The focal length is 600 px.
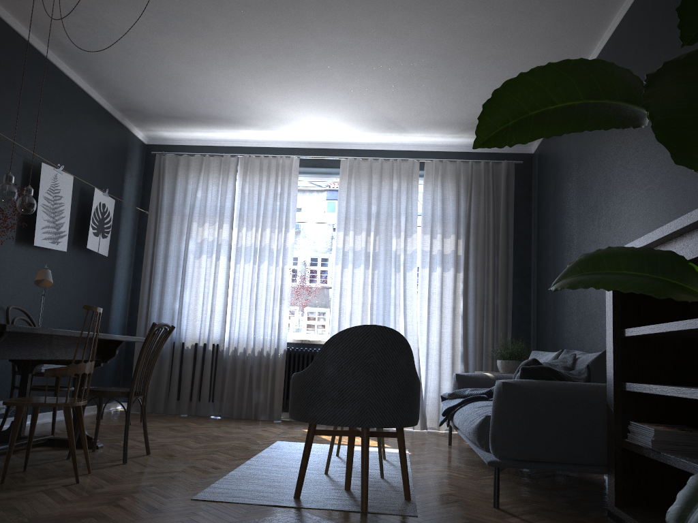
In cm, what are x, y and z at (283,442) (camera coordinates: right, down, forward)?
(-50, 130, 456)

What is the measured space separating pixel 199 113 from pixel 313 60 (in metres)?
1.69

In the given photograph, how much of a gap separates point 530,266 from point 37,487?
497 centimetres

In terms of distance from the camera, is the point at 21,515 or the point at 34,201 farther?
the point at 34,201

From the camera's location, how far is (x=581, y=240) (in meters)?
4.63

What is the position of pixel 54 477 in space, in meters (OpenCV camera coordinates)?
(-1.45, 1.02, 2.97)

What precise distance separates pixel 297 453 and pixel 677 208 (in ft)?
9.03

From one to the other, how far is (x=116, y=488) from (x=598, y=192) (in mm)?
3563

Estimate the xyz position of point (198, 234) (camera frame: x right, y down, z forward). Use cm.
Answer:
(-160, -39, 644)

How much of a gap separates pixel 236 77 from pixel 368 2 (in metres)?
1.62

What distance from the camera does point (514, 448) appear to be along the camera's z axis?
2.80 metres

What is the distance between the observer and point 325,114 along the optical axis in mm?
5866

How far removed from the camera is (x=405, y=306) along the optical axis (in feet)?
20.0

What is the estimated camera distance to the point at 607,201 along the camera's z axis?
4082 millimetres

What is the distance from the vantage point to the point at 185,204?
6.54 metres

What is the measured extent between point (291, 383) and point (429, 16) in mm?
2714

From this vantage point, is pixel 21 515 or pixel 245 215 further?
pixel 245 215

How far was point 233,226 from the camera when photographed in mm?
6440

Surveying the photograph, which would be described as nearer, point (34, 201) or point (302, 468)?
point (302, 468)

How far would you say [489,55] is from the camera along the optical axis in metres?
4.60

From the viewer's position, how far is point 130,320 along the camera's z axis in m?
6.55

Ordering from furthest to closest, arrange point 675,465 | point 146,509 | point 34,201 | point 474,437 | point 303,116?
point 303,116, point 34,201, point 474,437, point 146,509, point 675,465

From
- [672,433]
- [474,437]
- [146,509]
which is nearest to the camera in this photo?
[672,433]
